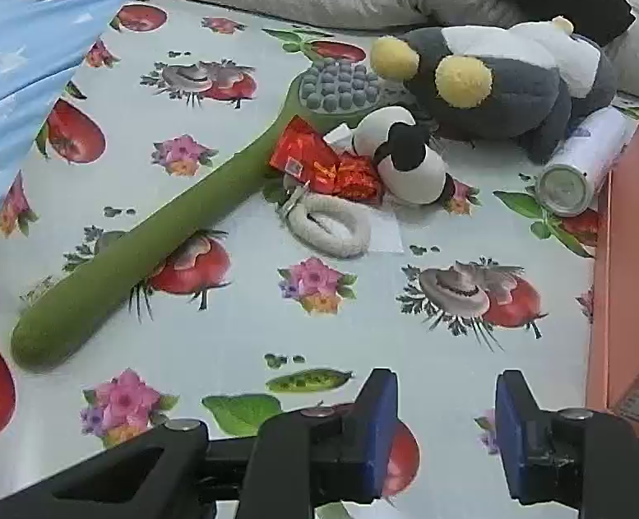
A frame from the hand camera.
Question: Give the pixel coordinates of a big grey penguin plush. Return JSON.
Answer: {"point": [507, 80]}

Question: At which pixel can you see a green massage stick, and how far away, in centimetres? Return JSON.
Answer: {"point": [162, 228], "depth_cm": 43.5}

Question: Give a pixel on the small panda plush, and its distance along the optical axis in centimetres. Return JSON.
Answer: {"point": [409, 158], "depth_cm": 49.7}

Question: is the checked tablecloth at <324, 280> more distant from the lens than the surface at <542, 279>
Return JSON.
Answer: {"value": null}

